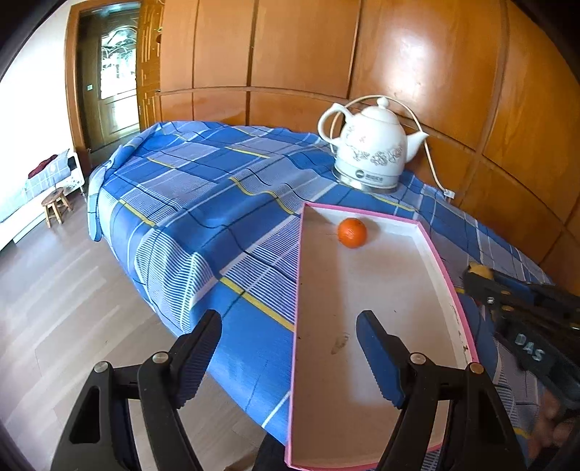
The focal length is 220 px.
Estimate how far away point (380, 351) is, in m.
0.080
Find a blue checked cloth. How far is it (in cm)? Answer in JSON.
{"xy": [196, 207], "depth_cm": 30.7}
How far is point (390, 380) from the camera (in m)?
0.067
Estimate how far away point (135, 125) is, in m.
2.738
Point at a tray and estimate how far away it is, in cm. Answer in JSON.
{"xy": [341, 422], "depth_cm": 13.6}
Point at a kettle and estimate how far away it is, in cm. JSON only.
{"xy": [373, 146], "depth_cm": 36.3}
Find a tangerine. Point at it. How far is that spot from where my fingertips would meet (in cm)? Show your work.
Where the fingertips would meet: pixel (287, 310), depth ≈ 13.1 cm
Tangerine: pixel (351, 229), depth ≈ 26.4 cm
Ahead = object depth - fingertip depth = 26.4 - 13.1 = 13.3 cm
Right of the fingertips ≈ 7.7 cm
Down from the fingertips ≈ -6.3 cm
Distance = √(ahead² + right² + down²) = √(13.3² + 7.7² + (-6.3)²) = 16.6 cm
